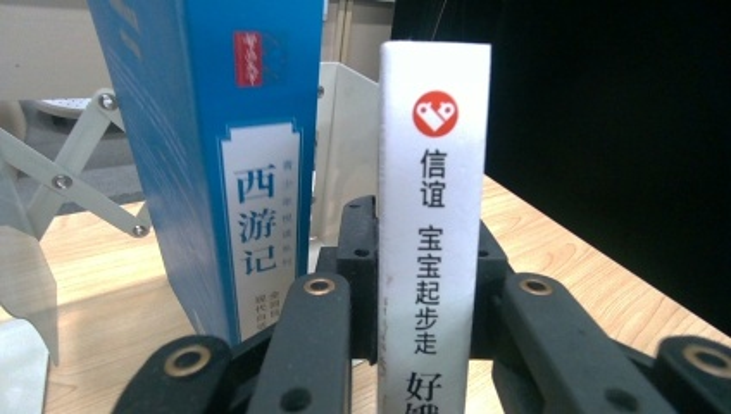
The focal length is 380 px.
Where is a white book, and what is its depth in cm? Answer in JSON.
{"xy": [435, 73], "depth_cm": 6.2}
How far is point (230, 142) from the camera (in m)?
0.089
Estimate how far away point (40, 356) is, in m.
0.235
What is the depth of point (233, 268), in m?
0.110
